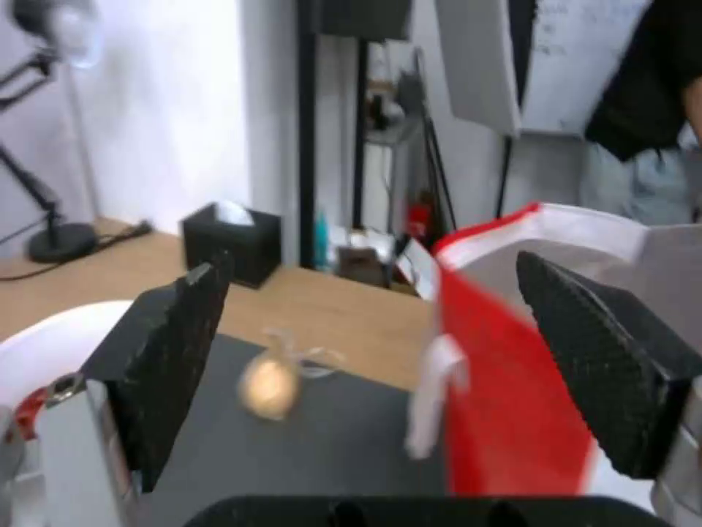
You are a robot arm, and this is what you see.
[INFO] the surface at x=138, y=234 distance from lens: 949mm.
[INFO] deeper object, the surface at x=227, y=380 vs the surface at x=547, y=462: The surface at x=227, y=380.
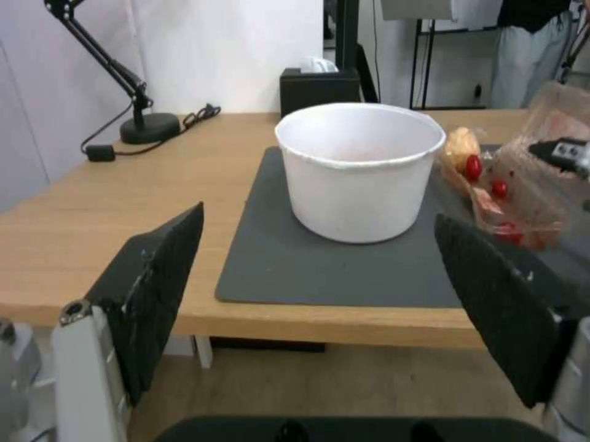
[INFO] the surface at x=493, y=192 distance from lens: 452mm.
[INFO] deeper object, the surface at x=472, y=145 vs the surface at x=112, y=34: The surface at x=112, y=34.
